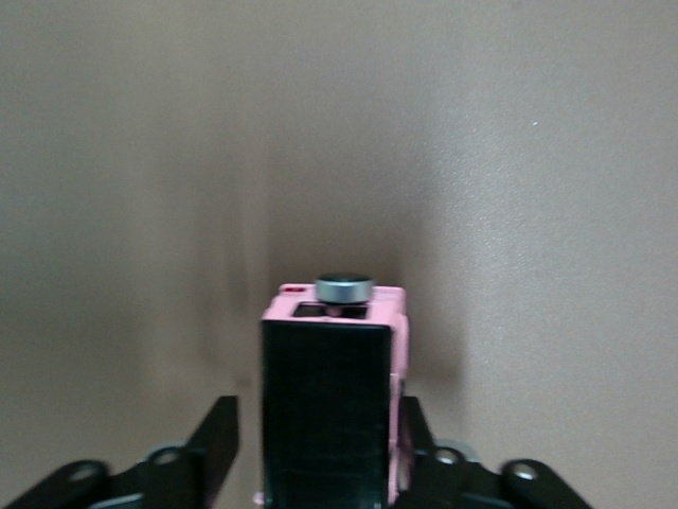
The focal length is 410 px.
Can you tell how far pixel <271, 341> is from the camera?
about 0.126m
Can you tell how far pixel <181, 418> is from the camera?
about 0.189m
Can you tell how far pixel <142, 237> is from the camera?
about 0.183m
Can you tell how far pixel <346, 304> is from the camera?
about 0.136m
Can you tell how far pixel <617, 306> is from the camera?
about 0.159m
